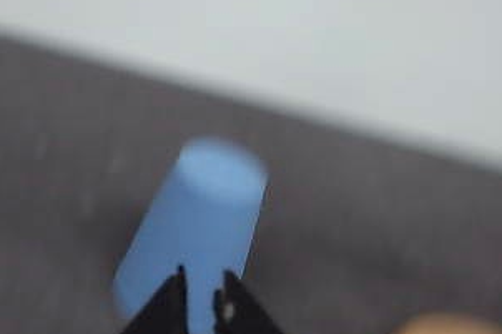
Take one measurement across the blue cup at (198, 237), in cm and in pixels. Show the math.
Actual size ≈ 6.8 cm
Opposite edges: (146, 214), (244, 259)
Apparent size = √((244 - 146)² + (259 - 214)²) = 108 px
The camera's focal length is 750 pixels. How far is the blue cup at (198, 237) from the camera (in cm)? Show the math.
Depth = focal length · actual size / apparent size = 750 · 6.8 / 108 = 47.2 cm
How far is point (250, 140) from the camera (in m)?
0.734
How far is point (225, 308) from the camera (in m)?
0.111
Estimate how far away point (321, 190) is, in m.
0.695
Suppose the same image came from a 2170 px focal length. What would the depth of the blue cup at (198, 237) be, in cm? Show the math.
Depth = focal length · actual size / apparent size = 2170 · 6.8 / 108 = 136.6 cm
